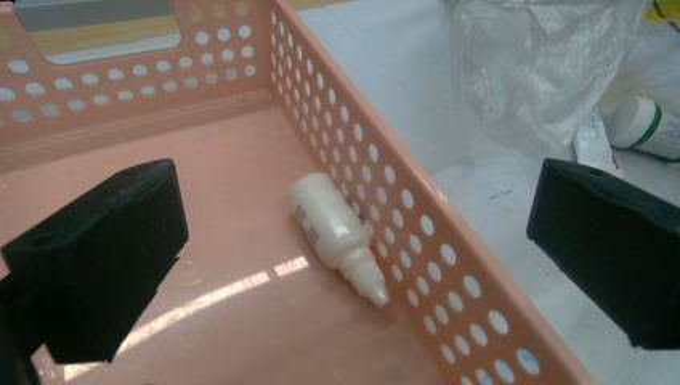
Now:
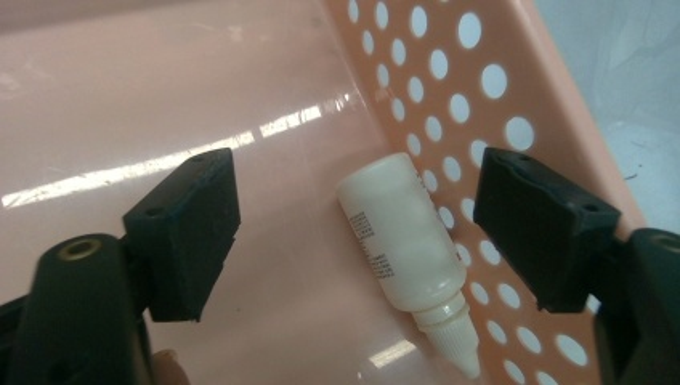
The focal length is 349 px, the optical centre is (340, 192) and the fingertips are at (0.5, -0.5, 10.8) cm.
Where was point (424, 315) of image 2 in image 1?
[343, 261]
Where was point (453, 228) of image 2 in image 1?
[360, 212]
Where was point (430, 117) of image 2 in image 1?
[333, 149]
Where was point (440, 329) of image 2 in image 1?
[354, 270]
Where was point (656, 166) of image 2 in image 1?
[524, 184]
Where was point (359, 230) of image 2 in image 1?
[299, 218]
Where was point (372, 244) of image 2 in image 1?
[307, 222]
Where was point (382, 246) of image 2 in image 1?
[312, 220]
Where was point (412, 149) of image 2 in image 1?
[333, 174]
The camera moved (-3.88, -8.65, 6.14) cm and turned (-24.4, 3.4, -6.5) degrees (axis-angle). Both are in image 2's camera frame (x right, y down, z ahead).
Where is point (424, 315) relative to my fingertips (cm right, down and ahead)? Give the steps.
In image 1: (343, 261)
Lens distortion: small
Without the rotation = (343, 261) rotated by (24.4, -3.4, 6.5) degrees = (323, 109)
Shift in y = 109 - 315 = -206 px
Pixels from centre = 109 - 192 = -83 px
Depth = (focal length * move down - pixels from centre * move ahead) / shift = (349 * (-8.65) - (-83) * 6.14) / (-206) = (-3018.85 - (-509.62)) / (-206) = -2509.23 / (-206) = 12.2 cm
Right of the camera = (x - centre x) * depth / focal length = (424 - 340) * 12.2 / 349 = 2.9 cm
Down from the camera = (y - centre y) * depth / focal length = (315 - 192) * 12.2 / 349 = 4.3 cm
From the fingertips = (right, down, depth) - fingertips = (2.9, 4.3, 12.2) - (0.5, -0.5, 10.8) = (2.4, 4.8, 1.4) cm
Would the fingertips close on that exact spot? no
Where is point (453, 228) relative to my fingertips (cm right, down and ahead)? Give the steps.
In image 1: (360, 212)
Lens distortion: small
Without the rotation = (360, 212) rotated by (24.4, -3.4, 6.5) degrees = (346, 59)
Shift in y = 59 - 228 = -169 px
Pixels from centre = 59 - 192 = -133 px
Depth = (focal length * move down - pixels from centre * move ahead) / shift = (349 * (-8.65) - (-133) * 6.14) / (-169) = (-3018.85 - (-816.62)) / (-169) = -2202.23 / (-169) = 13.0 cm
Right of the camera = (x - centre x) * depth / focal length = (453 - 340) * 13.0 / 349 = 4.2 cm
Down from the camera = (y - centre y) * depth / focal length = (228 - 192) * 13.0 / 349 = 1.3 cm
From the fingertips = (right, down, depth) - fingertips = (4.2, 1.3, 13.0) - (0.5, -0.5, 10.8) = (3.7, 1.8, 2.2) cm
Would the fingertips close on that exact spot? no
